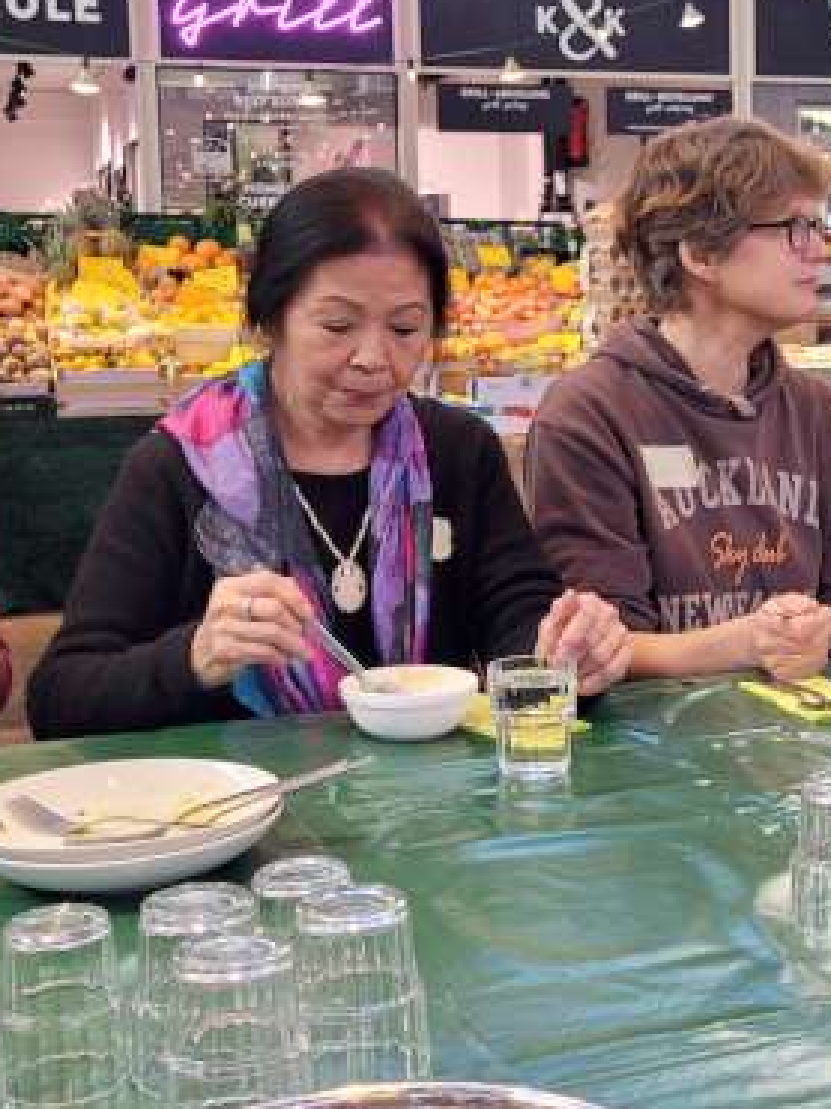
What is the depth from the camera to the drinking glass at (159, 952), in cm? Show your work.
Opposite edges: (252, 896), (141, 1075)
True size across the line of sight ≈ 13.3 cm
Size in the image = √((252 - 141)² + (1075 - 896)²) = 211 px
Focal length ≈ 1590 px
Distance from the camera = focal length × true size / size in the image = 1590 × 13.3 / 211 = 100.2 cm
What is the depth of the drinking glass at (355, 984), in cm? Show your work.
Opposite edges: (351, 882), (374, 1082)
True size across the line of sight ≈ 12.6 cm
Size in the image = √((374 - 351)² + (1082 - 882)²) = 201 px
Distance from the camera = focal length × true size / size in the image = 1590 × 12.6 / 201 = 99.7 cm
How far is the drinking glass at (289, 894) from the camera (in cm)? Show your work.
Opposite edges: (265, 926), (340, 858)
True size across the line of sight ≈ 7.3 cm
Size in the image = √((340 - 265)² + (926 - 858)²) = 101 px
Distance from the camera = focal length × true size / size in the image = 1590 × 7.3 / 101 = 114.9 cm
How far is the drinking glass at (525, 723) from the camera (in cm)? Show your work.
Opposite edges: (530, 657), (530, 790)
True size across the line of sight ≈ 13.5 cm
Size in the image = 790 - 657 = 133 px
Distance from the camera = focal length × true size / size in the image = 1590 × 13.5 / 133 = 161.4 cm
